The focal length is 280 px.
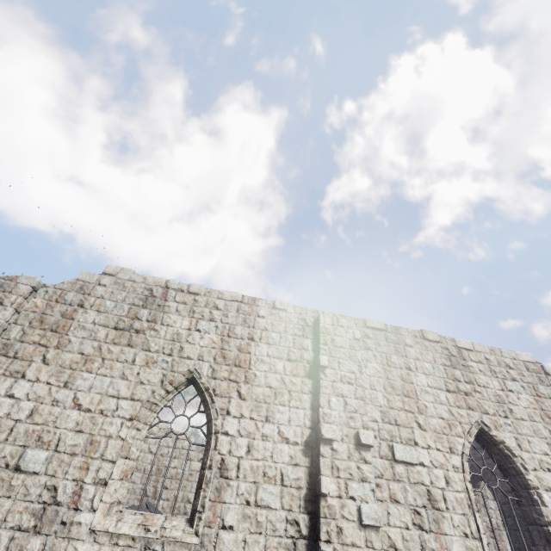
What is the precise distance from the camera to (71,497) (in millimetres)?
5551

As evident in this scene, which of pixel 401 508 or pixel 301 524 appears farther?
pixel 401 508

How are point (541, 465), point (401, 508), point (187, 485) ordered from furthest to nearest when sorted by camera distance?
point (187, 485) → point (541, 465) → point (401, 508)

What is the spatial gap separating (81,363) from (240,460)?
15.3 feet

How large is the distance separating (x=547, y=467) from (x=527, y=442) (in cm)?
61

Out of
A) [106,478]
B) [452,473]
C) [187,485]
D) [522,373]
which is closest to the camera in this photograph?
[106,478]

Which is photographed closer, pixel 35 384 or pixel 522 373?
pixel 35 384

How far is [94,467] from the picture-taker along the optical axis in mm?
5891

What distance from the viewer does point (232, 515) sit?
19.0ft

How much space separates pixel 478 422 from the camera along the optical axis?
792 centimetres

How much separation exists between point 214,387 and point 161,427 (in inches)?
399

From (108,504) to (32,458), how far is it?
6.19 ft

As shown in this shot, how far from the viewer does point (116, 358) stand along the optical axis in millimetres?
7281

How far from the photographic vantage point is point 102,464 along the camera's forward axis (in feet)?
19.5

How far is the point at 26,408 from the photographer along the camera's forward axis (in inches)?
247

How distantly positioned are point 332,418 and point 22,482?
6718 millimetres

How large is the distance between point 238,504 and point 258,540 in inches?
28.5

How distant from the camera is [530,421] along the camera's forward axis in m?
8.23

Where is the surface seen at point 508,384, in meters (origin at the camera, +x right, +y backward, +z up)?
(7.52, -8.90, -3.52)

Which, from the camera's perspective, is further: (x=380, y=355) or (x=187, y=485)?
(x=187, y=485)

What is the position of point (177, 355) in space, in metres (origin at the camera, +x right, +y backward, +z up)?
(-2.70, -7.61, -2.22)

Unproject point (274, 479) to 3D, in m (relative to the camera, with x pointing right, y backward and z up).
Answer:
(-0.03, -6.27, -4.64)

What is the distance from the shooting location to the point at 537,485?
7.11m
